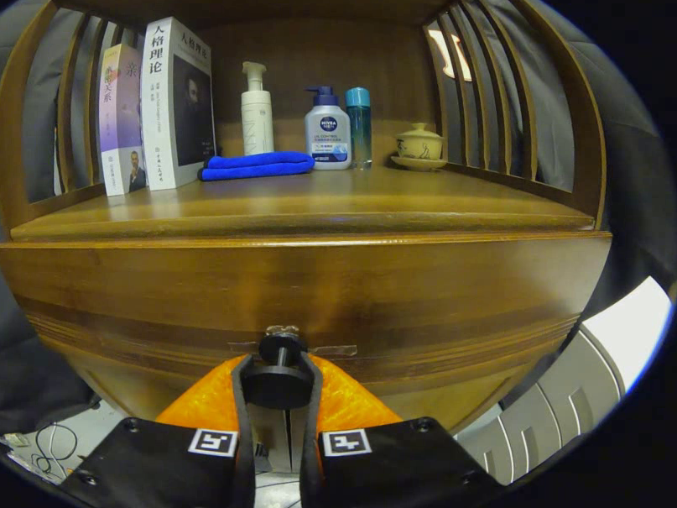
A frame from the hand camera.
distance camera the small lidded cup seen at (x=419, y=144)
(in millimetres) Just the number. 351
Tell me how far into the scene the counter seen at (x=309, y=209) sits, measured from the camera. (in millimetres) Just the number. 155
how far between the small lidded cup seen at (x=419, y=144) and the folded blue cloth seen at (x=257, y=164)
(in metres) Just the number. 0.226
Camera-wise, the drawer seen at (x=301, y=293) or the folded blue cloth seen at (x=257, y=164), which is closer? drawer
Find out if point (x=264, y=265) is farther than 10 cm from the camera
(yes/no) yes
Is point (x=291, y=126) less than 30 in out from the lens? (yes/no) yes
